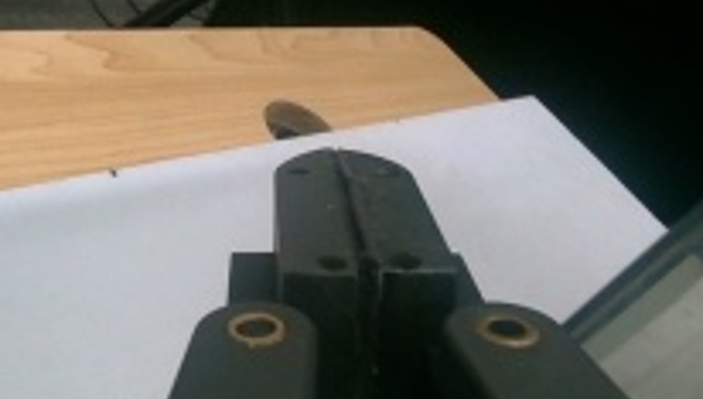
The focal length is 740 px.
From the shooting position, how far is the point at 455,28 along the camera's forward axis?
48.81 inches

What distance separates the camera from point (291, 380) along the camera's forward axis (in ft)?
0.219

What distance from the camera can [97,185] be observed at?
25.6 cm

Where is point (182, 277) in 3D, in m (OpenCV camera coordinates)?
(-0.059, 0.027, 0.251)

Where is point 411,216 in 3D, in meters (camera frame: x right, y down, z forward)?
(0.007, 0.002, 0.099)

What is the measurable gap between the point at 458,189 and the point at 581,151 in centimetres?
17.8

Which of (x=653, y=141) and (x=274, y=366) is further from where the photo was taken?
(x=653, y=141)

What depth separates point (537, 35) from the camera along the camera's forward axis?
115.0 centimetres

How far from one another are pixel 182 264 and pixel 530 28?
99.7cm

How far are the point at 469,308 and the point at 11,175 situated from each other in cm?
23.2

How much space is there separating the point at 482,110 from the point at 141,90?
246mm

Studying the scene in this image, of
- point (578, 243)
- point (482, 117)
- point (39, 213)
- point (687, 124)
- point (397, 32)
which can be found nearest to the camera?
point (39, 213)

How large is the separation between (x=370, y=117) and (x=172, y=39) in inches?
5.14

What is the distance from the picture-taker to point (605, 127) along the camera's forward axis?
43.53 inches

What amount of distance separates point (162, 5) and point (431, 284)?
152.5cm

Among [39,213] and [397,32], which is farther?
[397,32]

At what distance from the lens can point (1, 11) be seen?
4.593ft

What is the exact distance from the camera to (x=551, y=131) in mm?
549

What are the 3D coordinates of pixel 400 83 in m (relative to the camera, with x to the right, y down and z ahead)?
(0.032, -0.079, 0.514)

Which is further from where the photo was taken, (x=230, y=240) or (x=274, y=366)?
(x=230, y=240)

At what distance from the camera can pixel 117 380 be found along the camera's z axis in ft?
0.685

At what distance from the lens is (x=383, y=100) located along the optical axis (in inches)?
19.01

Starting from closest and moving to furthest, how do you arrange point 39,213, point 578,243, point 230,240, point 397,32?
point 39,213, point 230,240, point 578,243, point 397,32
